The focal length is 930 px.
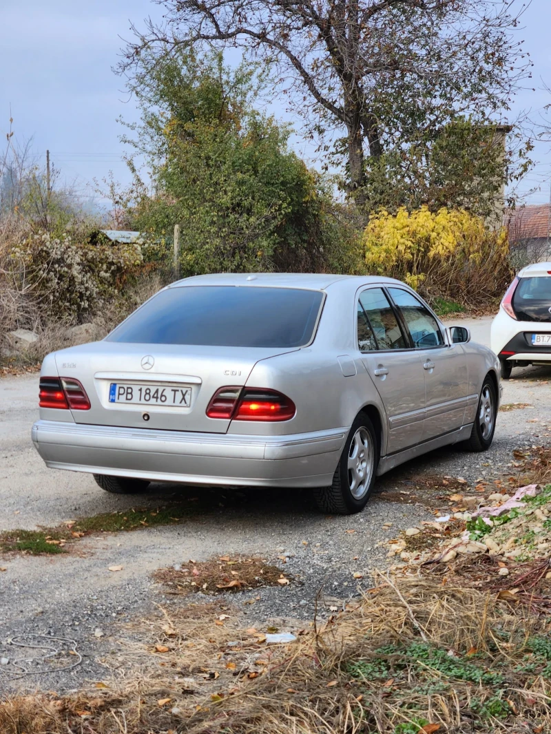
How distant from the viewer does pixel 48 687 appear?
133 inches

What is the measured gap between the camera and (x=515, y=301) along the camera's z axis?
12992 millimetres

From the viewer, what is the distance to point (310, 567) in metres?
5.00

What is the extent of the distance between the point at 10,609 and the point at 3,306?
37.9 ft

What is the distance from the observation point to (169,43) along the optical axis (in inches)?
1130

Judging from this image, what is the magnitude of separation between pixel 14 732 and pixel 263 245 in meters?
16.6

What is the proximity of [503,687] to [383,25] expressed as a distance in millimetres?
28755

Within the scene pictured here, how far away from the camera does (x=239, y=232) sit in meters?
19.4

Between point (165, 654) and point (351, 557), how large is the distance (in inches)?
67.5

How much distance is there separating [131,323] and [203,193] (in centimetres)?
1354

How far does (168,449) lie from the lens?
5.37 metres

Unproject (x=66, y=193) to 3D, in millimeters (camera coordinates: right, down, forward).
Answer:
(-4528, -3752, 20156)

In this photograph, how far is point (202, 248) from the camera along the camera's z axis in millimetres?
19047

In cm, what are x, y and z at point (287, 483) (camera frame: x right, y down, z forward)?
(7, 68, 544)

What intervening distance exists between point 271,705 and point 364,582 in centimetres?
184

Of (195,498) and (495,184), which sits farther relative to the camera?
(495,184)

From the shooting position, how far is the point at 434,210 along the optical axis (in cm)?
2836

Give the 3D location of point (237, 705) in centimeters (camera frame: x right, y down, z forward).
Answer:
(-12, 109, 300)

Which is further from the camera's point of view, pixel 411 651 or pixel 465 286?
pixel 465 286

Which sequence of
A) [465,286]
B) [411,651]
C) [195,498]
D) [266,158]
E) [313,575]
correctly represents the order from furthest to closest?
1. [465,286]
2. [266,158]
3. [195,498]
4. [313,575]
5. [411,651]

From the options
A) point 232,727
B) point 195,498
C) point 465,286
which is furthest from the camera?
point 465,286

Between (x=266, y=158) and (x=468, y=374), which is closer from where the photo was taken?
(x=468, y=374)

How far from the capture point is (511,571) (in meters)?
4.33
